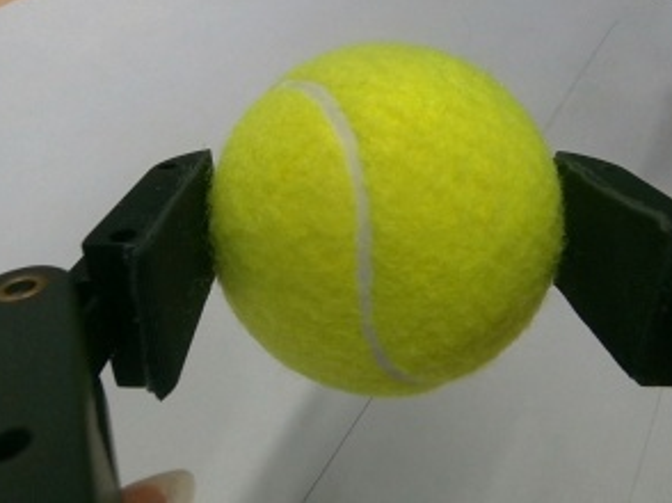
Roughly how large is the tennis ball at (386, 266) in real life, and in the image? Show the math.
Actual size: about 6.3 cm
Endpoints: (386, 44), (386, 394)
Apparent size = 394 - 44 = 350 px
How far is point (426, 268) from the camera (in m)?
0.078
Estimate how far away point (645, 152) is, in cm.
27.4
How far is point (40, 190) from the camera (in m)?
0.218
